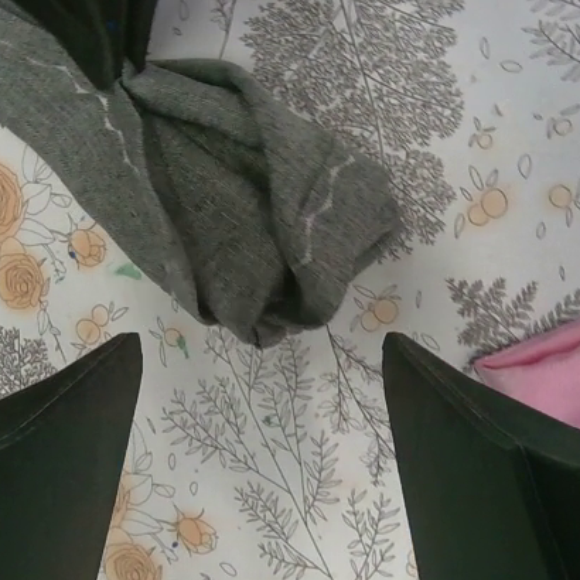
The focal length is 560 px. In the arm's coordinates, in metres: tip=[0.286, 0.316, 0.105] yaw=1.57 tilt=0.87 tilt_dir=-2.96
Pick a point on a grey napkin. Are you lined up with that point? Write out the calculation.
Grey napkin: pixel (231, 198)
Where the gripper would land if it went straight down: (291, 326)
Error right in the picture ≈ -0.024 m
Error up in the picture ≈ 0.046 m
Picture right, in the arm's axes = (cos(yaw), sin(yaw)) = (cos(1.57), sin(1.57)) = (0.001, 1.000)
Picture up, in the arm's axes = (-sin(yaw), cos(yaw)) = (-1.000, 0.001)
Move = error right × picture right + error up × picture up = -0.024 × (0.001, 1.000) + 0.046 × (-1.000, 0.001) = (-0.046, -0.024) m
Target = tip + move = (0.286, 0.316) + (-0.046, -0.024) = (0.240, 0.292) m
Length of the move = √((-0.046)² + (-0.024)²) = 0.052 m
Lined up (within 0.02 m)? 0.052 ≥ 0.02, so no
